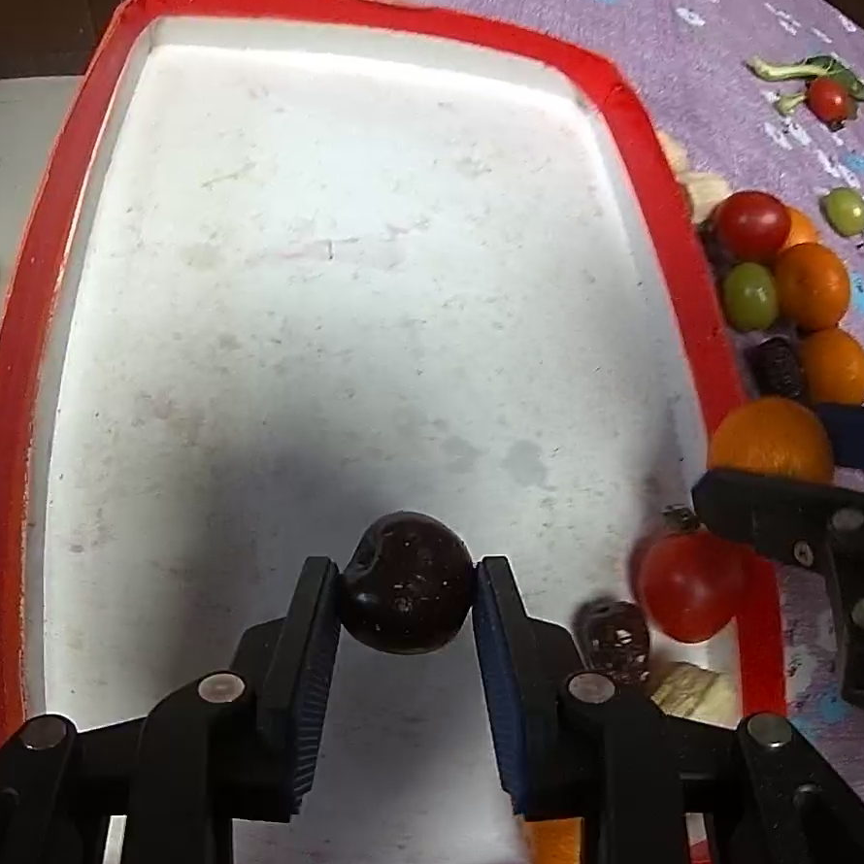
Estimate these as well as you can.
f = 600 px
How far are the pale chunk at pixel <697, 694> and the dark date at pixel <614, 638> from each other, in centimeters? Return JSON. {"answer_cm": 2.8}
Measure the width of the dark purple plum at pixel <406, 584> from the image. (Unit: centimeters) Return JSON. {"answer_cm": 2.6}
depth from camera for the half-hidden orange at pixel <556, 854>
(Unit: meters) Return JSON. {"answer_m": 0.109}
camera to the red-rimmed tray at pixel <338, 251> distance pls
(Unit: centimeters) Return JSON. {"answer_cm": 18.0}
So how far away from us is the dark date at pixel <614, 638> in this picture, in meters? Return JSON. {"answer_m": 0.145}
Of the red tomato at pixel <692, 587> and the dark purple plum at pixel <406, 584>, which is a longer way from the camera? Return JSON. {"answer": "red tomato"}
